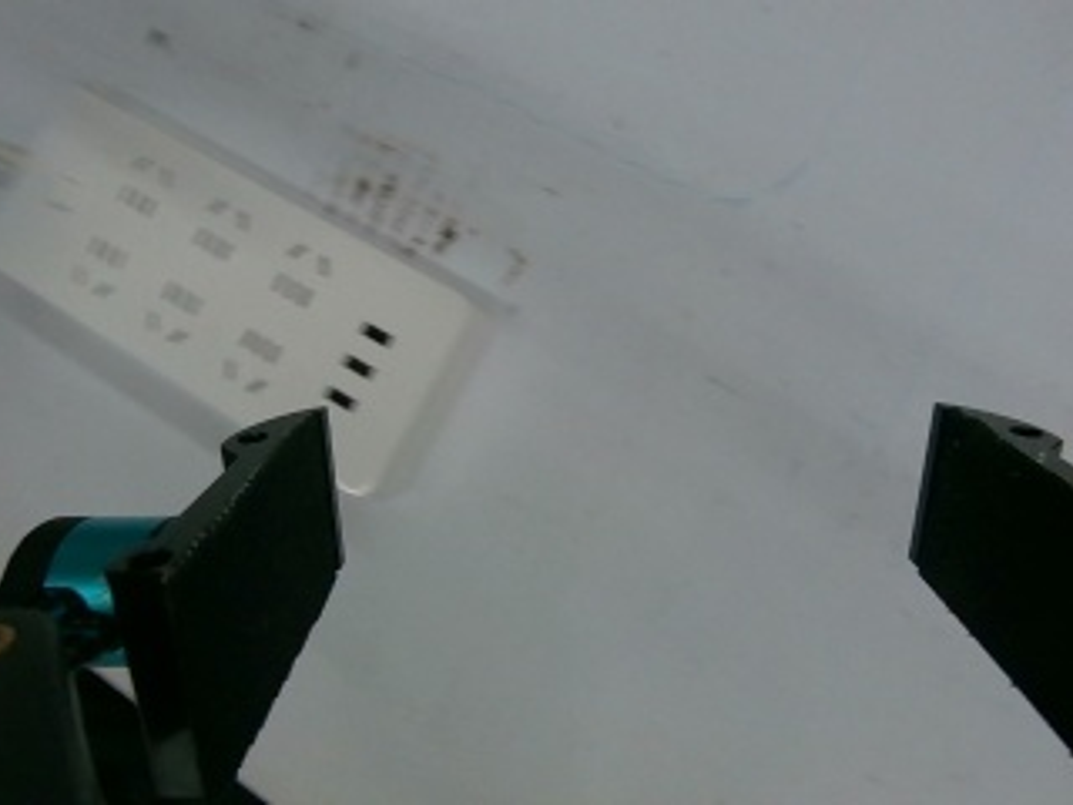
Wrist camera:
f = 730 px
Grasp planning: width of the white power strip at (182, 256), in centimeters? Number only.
8.6

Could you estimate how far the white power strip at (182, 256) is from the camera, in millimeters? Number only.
288

